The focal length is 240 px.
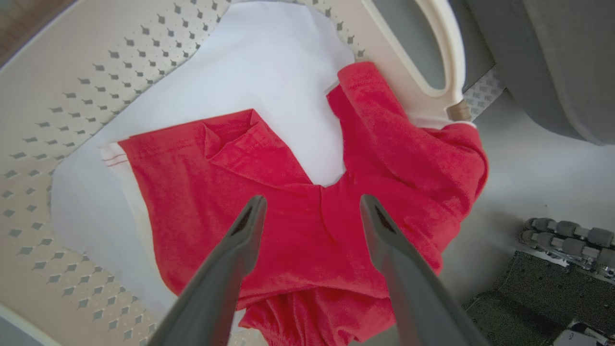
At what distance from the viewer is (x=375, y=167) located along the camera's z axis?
184 mm

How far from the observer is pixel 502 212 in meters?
0.365

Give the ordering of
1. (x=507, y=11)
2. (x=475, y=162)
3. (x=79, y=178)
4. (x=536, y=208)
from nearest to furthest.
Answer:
1. (x=475, y=162)
2. (x=79, y=178)
3. (x=507, y=11)
4. (x=536, y=208)

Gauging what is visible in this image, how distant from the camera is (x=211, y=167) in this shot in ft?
0.683

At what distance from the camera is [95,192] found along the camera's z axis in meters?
0.190

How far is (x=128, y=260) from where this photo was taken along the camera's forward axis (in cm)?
20.4

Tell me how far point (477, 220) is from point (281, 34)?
0.375 m

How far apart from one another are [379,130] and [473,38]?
11.08 inches

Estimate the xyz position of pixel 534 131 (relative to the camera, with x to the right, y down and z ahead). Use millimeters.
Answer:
(363, -83, 360)

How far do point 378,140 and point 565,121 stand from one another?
0.259 meters

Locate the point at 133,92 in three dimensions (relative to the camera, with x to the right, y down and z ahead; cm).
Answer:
(-14.3, -7.6, 18.9)

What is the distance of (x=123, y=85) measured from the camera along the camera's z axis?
17.8cm

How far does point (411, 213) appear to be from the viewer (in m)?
0.144

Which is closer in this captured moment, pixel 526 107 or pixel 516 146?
pixel 526 107

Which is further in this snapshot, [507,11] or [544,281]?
[544,281]

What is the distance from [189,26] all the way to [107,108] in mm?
92

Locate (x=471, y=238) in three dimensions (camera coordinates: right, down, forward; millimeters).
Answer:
(254, 86, 358)

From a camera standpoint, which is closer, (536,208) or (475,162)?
(475,162)

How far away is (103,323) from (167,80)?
19.6 cm

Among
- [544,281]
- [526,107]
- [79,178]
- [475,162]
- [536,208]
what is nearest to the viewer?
[475,162]

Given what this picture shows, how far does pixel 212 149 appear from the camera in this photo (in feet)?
0.668

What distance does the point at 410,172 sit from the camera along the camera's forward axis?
151 millimetres

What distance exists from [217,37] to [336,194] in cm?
16.6
